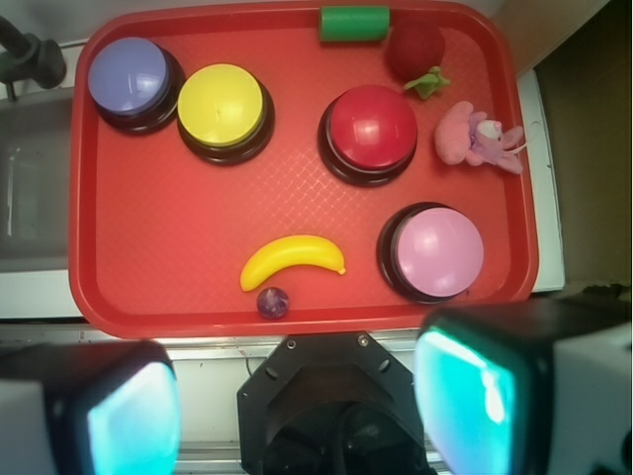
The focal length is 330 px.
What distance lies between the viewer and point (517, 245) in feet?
0.93

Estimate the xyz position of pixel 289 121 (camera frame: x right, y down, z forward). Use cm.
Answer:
(-1.0, -11.0, 29.5)

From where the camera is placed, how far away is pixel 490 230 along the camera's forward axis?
29.1cm

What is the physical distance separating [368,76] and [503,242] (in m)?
0.20

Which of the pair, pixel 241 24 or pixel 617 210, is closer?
pixel 617 210

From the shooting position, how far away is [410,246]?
0.25 meters

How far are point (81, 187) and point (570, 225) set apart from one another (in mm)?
444

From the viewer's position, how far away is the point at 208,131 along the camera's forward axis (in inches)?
10.33

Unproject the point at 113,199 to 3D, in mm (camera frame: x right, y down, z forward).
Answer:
(-164, -37, 280)

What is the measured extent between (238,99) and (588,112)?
0.983ft

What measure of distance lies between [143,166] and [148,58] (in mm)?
90

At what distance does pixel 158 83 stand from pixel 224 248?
148 millimetres

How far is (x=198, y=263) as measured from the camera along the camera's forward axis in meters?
0.28

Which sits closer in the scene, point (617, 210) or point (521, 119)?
point (617, 210)

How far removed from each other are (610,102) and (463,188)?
0.441 ft

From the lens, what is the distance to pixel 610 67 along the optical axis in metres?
0.22

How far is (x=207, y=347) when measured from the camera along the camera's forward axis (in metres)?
0.28

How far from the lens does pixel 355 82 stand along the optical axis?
0.979 feet

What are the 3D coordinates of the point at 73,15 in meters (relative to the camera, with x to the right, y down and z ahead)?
(-0.215, -0.215, 0.279)

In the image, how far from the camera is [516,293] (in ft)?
0.91
